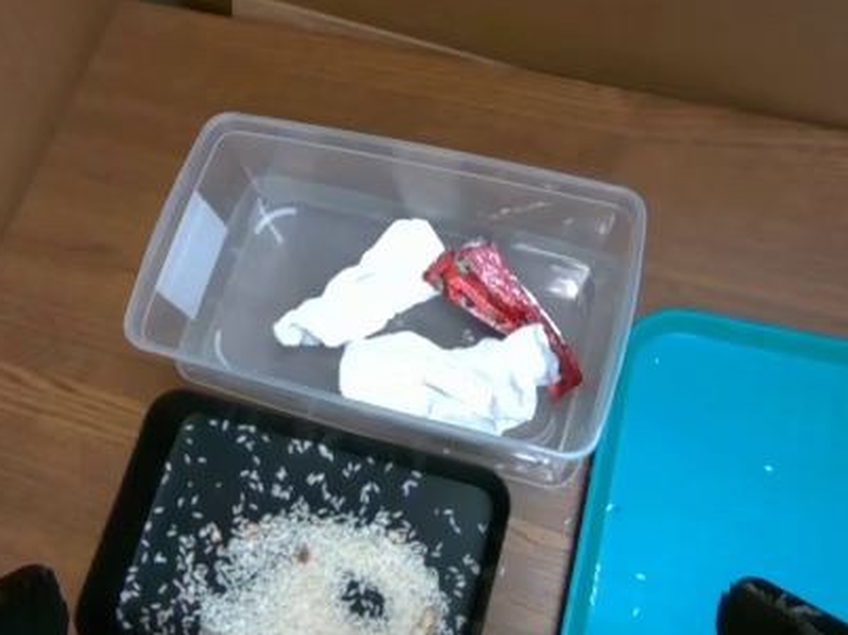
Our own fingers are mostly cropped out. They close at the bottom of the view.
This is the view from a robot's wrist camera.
side-to-side offset of the red wrapper at column 469, row 275 from fingertips
A) left by 54mm B) right by 54mm
Answer: B
How much further along its pointing direction must the tool tip go to reach the level of the red wrapper at column 469, row 275?
A) 415mm B) 706mm
Answer: A
